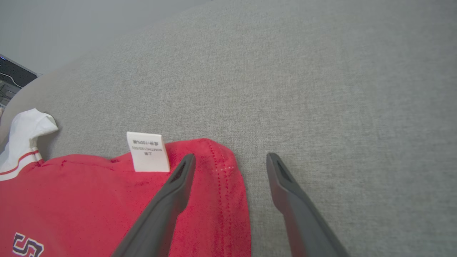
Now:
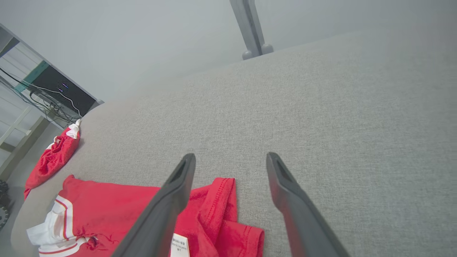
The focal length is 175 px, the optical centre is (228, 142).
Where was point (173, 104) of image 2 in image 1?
[98, 83]
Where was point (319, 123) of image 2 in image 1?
[349, 125]
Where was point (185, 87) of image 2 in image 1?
[118, 53]
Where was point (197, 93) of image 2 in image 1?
[133, 62]
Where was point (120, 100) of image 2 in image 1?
[42, 77]
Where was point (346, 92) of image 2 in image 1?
[399, 58]
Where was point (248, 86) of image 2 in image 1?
[212, 47]
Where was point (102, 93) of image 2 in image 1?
[39, 65]
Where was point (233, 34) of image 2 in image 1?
out of view
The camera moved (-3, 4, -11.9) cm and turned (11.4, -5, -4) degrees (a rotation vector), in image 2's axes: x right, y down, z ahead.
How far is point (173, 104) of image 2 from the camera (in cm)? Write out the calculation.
Match in image 1: (98, 83)
Lens distortion: small
Without the rotation = (98, 83) rotated by (-11.4, 5, 4) degrees = (128, 115)
Shift in x = 128 - 173 = -45 px
Pixels from centre = 128 - 228 = -100 px
Depth = (focal length × move right - pixels from centre × move ahead) / shift = (175 × (-3) - (-100) × (-11.9)) / (-45) = (-525 - 1190) / (-45) = -1715 / (-45) = 38.1 cm
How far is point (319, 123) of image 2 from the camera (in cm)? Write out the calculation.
Match in image 1: (349, 125)
Lens distortion: small
Without the rotation = (349, 125) rotated by (-11.4, 5, 4) degrees = (374, 170)
Shift in x = 374 - 319 = 55 px
Pixels from centre = 374 - 228 = 146 px
Depth = (focal length × move right - pixels from centre × move ahead) / shift = (175 × (-3) - 146 × (-11.9)) / 55 = (-525 - (-1737.4)) / 55 = 1212.4 / 55 = 22.0 cm
